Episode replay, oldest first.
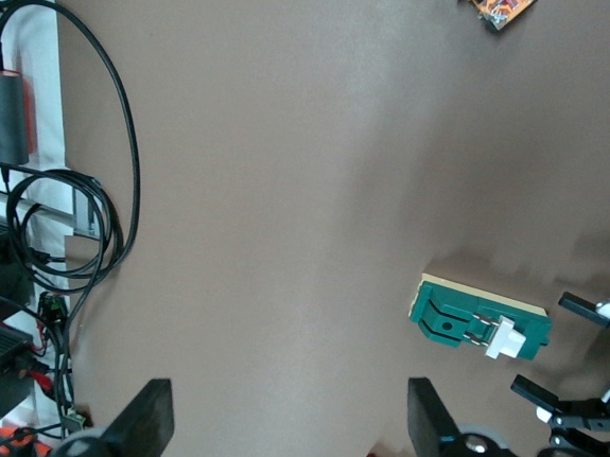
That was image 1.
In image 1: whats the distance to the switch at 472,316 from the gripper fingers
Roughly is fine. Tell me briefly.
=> 25 cm, roughly.
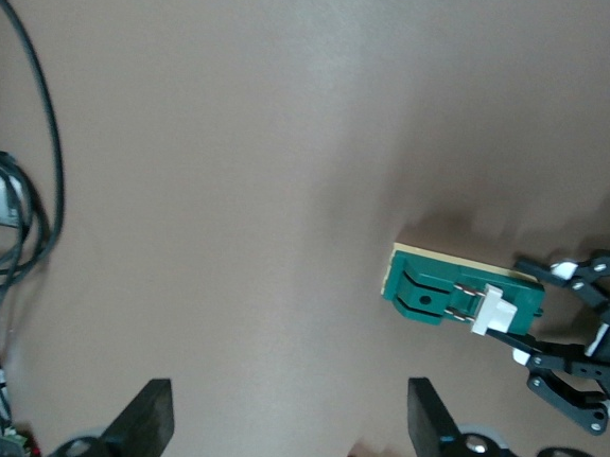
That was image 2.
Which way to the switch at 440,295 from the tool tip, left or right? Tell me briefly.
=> Right, that's it.
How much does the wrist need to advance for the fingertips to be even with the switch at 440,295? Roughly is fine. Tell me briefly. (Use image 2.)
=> Around 14 cm to go.
